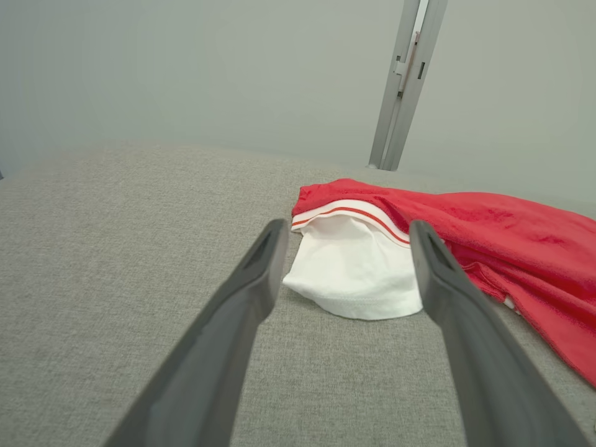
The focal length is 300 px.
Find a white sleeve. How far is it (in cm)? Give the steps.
Pixel: (351, 272)
Edges: (349, 318), (362, 201)
Apparent size = √((362 - 349)² + (318 - 201)²) = 118 px
Physical size ≈ 9.5 cm
Distance from the camera = focal length × physical size / apparent size = 300 × 9.5 / 118 = 24.2 cm
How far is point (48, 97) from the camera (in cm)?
67.0
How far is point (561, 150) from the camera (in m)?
0.775
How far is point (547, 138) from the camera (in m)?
0.757
